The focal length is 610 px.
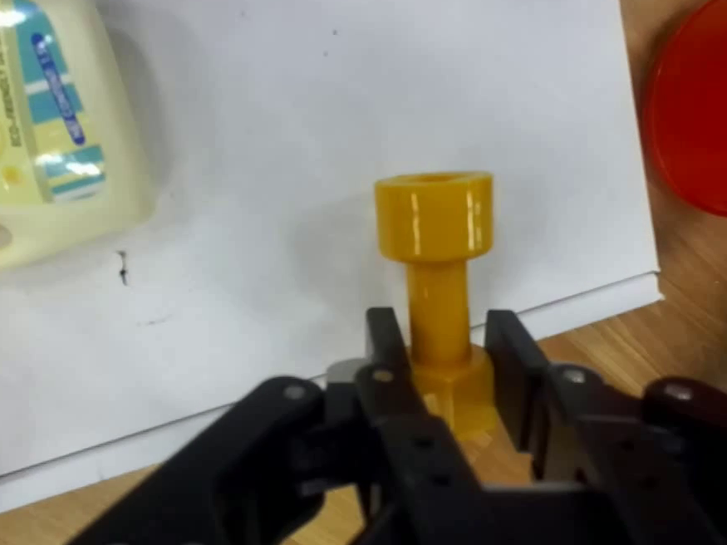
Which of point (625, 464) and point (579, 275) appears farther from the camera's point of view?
point (579, 275)

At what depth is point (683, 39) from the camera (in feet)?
0.950

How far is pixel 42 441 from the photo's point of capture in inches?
6.90

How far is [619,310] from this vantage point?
202mm

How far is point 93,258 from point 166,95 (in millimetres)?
50

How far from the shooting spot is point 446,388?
0.154 metres

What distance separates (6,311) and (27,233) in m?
0.034

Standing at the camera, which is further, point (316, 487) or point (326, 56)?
point (326, 56)

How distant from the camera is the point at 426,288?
15.6 centimetres

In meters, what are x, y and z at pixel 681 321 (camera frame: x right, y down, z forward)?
(0.172, 0.026, 0.339)

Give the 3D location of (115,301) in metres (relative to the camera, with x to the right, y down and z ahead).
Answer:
(-0.071, 0.008, 0.172)

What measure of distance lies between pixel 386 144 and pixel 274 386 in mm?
89

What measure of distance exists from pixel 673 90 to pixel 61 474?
292mm

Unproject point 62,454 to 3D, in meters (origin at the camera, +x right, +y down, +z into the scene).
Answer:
(-0.090, 0.054, 0.177)

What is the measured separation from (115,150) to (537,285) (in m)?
0.130

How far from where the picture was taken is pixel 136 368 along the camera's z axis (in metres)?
0.177

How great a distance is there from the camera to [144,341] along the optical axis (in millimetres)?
176

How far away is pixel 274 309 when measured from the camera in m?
0.182

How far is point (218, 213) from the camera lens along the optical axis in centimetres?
17.4

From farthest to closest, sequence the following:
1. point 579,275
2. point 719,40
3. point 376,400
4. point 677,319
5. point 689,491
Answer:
point 677,319
point 719,40
point 579,275
point 376,400
point 689,491

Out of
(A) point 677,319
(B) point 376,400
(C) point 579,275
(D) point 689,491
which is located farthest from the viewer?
(A) point 677,319

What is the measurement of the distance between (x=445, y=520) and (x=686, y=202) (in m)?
0.286

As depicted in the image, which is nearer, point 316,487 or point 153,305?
point 316,487
